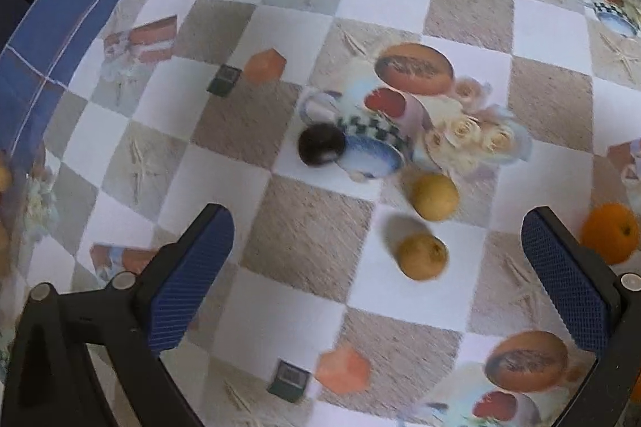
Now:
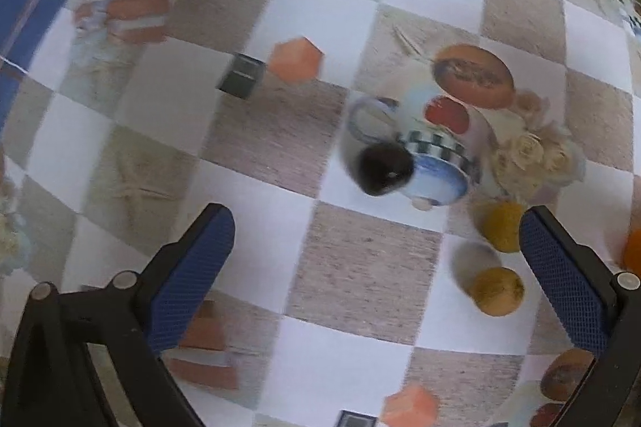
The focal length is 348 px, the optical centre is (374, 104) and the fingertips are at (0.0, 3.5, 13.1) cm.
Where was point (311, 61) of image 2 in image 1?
[276, 66]
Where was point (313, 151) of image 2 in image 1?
[272, 134]
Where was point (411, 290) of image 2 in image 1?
[344, 252]
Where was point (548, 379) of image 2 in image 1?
[494, 364]
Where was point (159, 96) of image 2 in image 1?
[165, 99]
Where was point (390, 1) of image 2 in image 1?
[343, 14]
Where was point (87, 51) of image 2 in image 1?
[113, 69]
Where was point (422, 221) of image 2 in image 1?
[358, 192]
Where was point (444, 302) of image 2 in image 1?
[374, 265]
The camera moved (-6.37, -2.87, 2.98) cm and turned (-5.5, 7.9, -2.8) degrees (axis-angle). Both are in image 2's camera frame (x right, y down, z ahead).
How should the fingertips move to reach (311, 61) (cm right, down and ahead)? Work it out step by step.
In image 1: (276, 66)
Lens distortion: small
Corrected for the turn = (276, 66) rotated by (5.5, -7.9, 2.8) degrees = (223, 23)
Shift in x = 223 - 311 = -88 px
Pixels from centre = 223 - 374 = -151 px
Depth = (focal length * move right - pixels from centre * move ahead) / shift = (348 * (-6.37) - (-151) * 2.98) / (-88) = (-2216.76 - (-449.98)) / (-88) = -1766.78 / (-88) = 20.1 cm
Right of the camera = (x - centre x) * depth / focal length = (311 - 374) * 20.1 / 348 = -3.6 cm
Down from the camera = (y - centre y) * depth / focal length = (61 - 104) * 20.1 / 348 = -2.5 cm
From the fingertips = (right, down, depth) - fingertips = (-3.6, -2.5, 20.1) - (0.0, 3.5, 13.1) = (-3.6, -6.0, 7.0) cm
Is that point where the fingertips would close? no
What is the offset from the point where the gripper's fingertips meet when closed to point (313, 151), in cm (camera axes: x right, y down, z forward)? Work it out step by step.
In image 1: (272, 134)
Lens distortion: small
Corrected for the turn = (272, 134) rotated by (5.5, -7.9, 2.8) degrees = (217, 95)
Shift in x = 217 - 313 = -96 px
Pixels from centre = 217 - 374 = -157 px
Depth = (focal length * move right - pixels from centre * move ahead) / shift = (348 * (-6.37) - (-157) * 2.98) / (-96) = (-2216.76 - (-467.86)) / (-96) = -1748.9 / (-96) = 18.2 cm
Right of the camera = (x - centre x) * depth / focal length = (313 - 374) * 18.2 / 348 = -3.2 cm
Down from the camera = (y - centre y) * depth / focal length = (151 - 104) * 18.2 / 348 = 2.5 cm
From the fingertips = (right, down, depth) - fingertips = (-3.2, 2.5, 18.2) - (0.0, 3.5, 13.1) = (-3.2, -1.0, 5.1) cm
Is that point where the fingertips would close? no
